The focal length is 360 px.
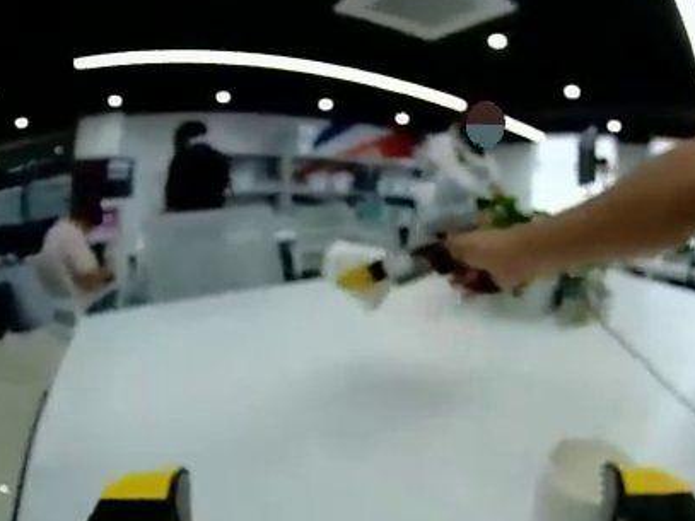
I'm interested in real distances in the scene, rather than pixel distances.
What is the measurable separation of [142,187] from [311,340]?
477.0cm

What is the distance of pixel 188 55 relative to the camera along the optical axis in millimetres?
2913

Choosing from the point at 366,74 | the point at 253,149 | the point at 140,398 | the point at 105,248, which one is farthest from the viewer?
the point at 253,149

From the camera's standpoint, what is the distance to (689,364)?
0.49 m

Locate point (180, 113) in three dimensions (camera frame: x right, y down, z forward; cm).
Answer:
(-242.2, -218.1, 457.2)

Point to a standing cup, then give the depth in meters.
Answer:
(571, 503), 0.146 meters

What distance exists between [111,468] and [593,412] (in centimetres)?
61.6

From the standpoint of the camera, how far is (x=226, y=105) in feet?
16.00

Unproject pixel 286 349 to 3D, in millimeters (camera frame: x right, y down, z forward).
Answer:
(-114, 159, 646)

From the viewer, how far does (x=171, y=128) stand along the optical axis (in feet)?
14.91

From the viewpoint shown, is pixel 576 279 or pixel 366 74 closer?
pixel 576 279

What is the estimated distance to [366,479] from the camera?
30.8cm

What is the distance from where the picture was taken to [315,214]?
3.38 m

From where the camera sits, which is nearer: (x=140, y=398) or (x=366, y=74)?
(x=140, y=398)

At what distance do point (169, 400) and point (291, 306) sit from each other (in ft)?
1.64

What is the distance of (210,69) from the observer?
14.392 feet

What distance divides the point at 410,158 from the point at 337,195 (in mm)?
1698

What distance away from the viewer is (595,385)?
463 millimetres
